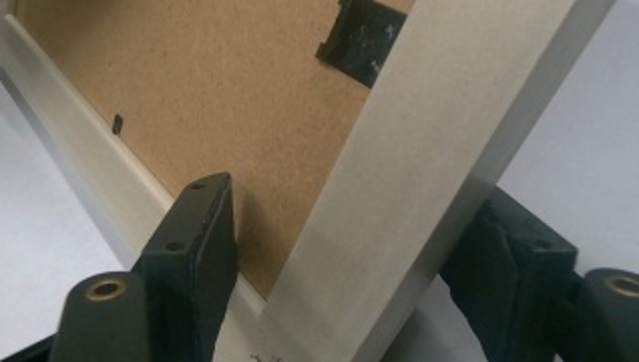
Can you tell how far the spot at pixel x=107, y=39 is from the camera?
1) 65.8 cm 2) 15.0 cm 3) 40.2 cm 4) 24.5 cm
2
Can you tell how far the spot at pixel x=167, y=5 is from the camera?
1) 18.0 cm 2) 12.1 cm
2
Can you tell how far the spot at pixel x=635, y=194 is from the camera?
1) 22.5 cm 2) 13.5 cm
2
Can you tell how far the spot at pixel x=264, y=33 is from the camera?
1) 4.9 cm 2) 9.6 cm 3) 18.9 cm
2
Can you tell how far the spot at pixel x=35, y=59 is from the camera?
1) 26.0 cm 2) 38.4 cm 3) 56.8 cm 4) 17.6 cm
4
